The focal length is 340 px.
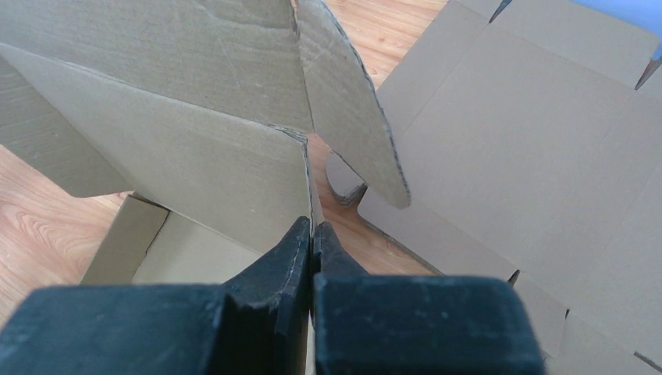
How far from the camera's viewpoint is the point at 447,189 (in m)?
0.37

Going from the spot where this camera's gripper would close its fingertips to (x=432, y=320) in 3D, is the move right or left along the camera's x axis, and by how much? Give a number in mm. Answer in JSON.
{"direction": "right", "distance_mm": 16}

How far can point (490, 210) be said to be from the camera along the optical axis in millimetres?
362

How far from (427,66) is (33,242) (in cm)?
55.6

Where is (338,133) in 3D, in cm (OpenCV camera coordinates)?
(0.4, -1.8, 11.4)

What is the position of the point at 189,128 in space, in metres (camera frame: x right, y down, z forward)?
(-0.071, -0.029, 0.171)

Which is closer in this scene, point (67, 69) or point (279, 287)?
point (279, 287)

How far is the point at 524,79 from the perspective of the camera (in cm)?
39.6

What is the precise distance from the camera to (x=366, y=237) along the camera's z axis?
38.4cm

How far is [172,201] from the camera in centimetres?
31.6

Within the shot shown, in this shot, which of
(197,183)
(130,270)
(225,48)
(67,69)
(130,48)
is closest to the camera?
(225,48)

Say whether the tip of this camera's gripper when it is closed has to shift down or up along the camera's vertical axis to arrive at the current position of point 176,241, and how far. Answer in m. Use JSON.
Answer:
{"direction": "down", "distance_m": 0.049}

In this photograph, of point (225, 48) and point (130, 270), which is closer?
point (225, 48)

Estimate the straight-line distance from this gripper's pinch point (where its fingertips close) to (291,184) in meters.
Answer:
0.03

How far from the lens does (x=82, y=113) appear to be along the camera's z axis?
0.24 metres

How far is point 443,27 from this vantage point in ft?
1.40

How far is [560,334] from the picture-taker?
0.31 meters

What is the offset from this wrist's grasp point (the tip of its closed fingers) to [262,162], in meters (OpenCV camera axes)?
(-0.025, -0.029, 0.010)

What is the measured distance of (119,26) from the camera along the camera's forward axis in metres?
0.13

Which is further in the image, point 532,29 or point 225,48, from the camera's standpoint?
point 532,29

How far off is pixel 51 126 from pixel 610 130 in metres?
0.55

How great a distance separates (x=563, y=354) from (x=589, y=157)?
208 millimetres

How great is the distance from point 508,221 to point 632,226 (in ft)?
0.40

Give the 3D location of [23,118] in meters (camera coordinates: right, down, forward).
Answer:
(-0.235, -0.052, 0.256)

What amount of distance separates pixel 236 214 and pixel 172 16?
6.17 inches

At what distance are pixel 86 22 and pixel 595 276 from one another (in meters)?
0.45

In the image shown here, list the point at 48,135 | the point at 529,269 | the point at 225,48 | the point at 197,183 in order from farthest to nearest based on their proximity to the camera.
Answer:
the point at 529,269, the point at 48,135, the point at 197,183, the point at 225,48
